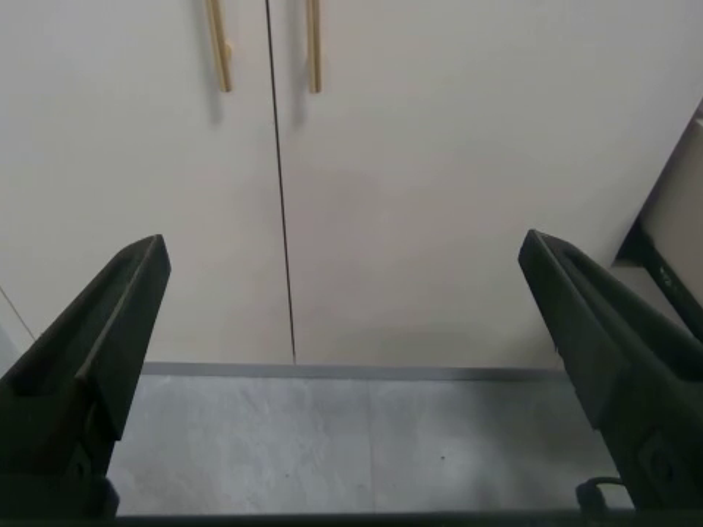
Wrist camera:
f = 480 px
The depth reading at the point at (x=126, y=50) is 42 centimeters.
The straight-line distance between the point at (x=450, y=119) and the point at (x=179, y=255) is 36 centimeters.
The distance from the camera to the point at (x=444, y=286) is 65 centimeters.
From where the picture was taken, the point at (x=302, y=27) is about 42 centimeters away.
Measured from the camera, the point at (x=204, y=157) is 50 centimeters away.
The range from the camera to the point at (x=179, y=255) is 59 centimeters.
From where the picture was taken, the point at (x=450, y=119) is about 49 centimeters away.
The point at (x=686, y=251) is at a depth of 54 centimeters.
